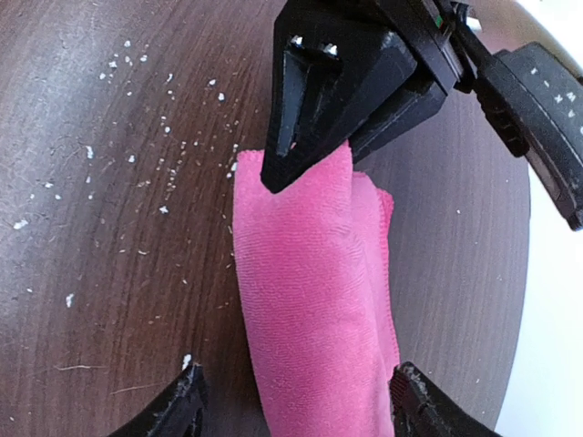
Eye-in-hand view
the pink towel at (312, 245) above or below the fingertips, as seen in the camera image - above
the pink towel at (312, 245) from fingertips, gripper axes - 5 millimeters right, then 29 millimeters up, then 41 millimeters forward
